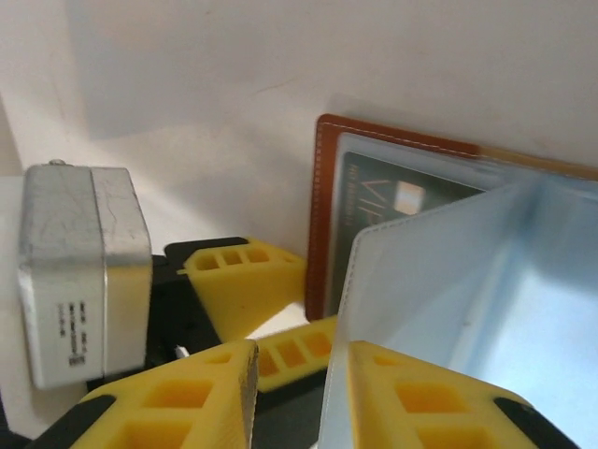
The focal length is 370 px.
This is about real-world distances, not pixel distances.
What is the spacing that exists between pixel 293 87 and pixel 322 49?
2.0 cm

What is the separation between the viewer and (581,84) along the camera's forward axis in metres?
0.092

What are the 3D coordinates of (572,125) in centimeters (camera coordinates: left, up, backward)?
(-7.2, 2.6, -9.5)

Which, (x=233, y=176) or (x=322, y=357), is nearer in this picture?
(x=322, y=357)

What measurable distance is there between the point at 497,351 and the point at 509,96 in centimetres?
8.2

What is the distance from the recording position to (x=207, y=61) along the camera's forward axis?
181 mm

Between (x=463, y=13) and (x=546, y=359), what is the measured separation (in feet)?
0.355

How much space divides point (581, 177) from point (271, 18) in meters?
0.122

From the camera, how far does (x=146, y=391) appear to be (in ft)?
0.215

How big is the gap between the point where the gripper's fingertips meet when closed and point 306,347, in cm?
3.9

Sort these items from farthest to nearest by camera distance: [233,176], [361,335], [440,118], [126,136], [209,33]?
[126,136], [233,176], [209,33], [440,118], [361,335]

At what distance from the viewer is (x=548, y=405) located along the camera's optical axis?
0.120 metres

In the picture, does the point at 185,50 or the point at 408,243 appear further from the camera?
the point at 185,50

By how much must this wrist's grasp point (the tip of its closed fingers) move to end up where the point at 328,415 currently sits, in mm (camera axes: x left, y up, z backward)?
(-7, -19, -7)

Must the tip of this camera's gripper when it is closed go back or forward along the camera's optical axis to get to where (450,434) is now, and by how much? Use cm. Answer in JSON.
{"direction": "back", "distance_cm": 3.6}

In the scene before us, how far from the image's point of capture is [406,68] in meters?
0.119

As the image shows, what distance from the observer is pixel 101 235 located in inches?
3.35

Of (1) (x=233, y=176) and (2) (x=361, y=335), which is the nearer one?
(2) (x=361, y=335)

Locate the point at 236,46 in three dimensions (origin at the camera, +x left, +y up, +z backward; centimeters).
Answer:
(2.7, 8.1, -16.5)

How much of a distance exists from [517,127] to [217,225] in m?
0.166

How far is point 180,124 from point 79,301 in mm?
150

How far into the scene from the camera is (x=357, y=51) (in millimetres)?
128

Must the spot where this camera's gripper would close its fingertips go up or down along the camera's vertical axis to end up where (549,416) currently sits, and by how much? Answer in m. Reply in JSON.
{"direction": "down", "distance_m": 0.030}

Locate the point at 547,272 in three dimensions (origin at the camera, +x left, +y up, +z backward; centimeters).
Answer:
(-7.3, -1.4, -10.7)

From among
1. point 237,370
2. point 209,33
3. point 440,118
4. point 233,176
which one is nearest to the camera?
point 237,370

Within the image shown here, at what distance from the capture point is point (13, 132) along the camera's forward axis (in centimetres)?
48.0

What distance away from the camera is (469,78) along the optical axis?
10.8cm
